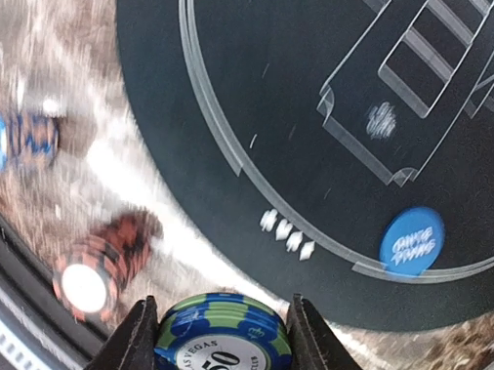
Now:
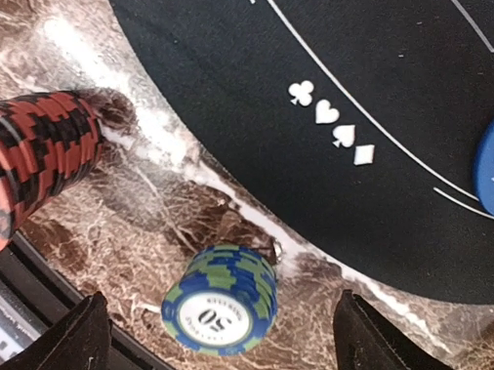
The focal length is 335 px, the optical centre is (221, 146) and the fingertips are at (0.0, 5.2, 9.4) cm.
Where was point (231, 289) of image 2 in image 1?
[239, 326]
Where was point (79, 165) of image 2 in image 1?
[143, 262]
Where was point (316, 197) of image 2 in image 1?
[280, 278]
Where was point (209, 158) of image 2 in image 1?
[219, 254]
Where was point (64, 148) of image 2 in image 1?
[137, 254]
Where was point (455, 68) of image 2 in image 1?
[366, 191]
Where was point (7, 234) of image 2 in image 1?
[113, 309]
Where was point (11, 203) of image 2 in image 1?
[117, 292]
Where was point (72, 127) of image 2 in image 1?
[139, 241]
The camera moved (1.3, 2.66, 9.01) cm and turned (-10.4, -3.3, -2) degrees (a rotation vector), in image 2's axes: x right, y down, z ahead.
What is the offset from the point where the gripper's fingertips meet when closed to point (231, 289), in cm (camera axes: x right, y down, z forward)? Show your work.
In image 1: (239, 326)
Lens distortion: too large to triangulate
Estimated depth: about 10.6 cm
Right of the camera: about 0.3 cm
Down from the camera: about 4.8 cm
From the fingertips = (right, down, depth) - fingertips = (0.3, 4.8, 10.6) - (0.0, 5.2, 9.4) = (0.3, -0.4, 1.2) cm
Is that point where the fingertips would close? maybe
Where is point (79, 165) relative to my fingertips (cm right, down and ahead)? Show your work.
In image 1: (143, 262)
Lens distortion: small
Corrected for the turn = (143, 262) rotated by (10.4, 3.3, 2) degrees = (163, 194)
Shift in x = 163 - 79 = 84 px
Pixels from centre = 163 - 221 = -58 px
Depth = (focal length * move right - pixels from centre * move ahead) / shift = (335 * 1.3 - (-58) * 9.01) / 84 = (435.5 - (-522.58)) / 84 = 958.08 / 84 = 11.4 cm
Right of the camera: about -5.2 cm
Down from the camera: about 0.7 cm
From the fingertips = (right, down, depth) - fingertips = (-5.2, 0.7, 11.4) - (0.0, 5.2, 9.4) = (-5.2, -4.5, 2.0) cm
Is that point where the fingertips would close? no
